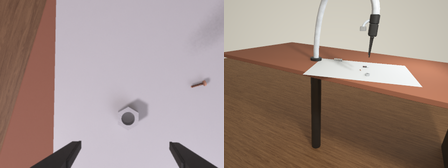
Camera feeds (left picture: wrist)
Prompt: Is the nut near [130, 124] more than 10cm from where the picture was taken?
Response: yes

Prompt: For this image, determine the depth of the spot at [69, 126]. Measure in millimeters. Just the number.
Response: 262

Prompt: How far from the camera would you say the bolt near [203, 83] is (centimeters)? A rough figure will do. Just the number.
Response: 24

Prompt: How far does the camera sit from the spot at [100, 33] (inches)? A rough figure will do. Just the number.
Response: 10

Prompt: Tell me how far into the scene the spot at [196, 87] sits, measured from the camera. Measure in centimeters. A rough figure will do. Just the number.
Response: 25

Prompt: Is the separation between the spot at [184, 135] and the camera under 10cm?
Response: no

